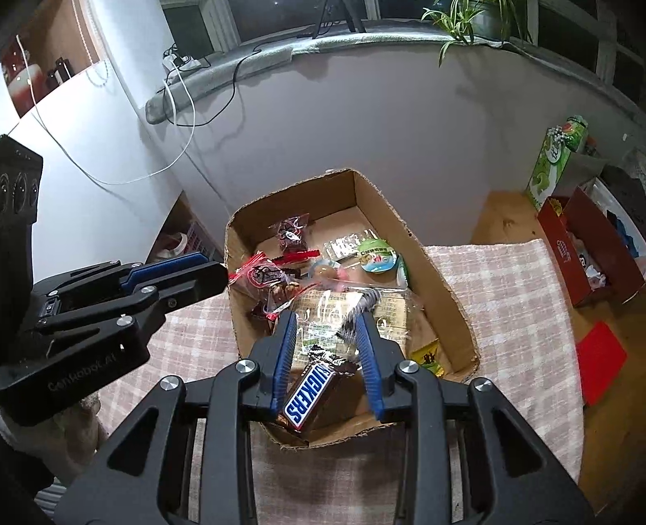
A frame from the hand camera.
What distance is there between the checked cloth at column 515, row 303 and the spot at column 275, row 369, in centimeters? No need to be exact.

27 cm

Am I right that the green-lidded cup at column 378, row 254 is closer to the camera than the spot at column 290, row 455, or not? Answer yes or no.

No

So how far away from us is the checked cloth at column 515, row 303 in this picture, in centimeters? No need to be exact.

22 cm

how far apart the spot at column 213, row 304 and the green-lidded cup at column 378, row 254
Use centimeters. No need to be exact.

21 cm

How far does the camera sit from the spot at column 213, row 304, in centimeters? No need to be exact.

29 cm

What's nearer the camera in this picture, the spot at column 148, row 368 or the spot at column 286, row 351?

The spot at column 286, row 351

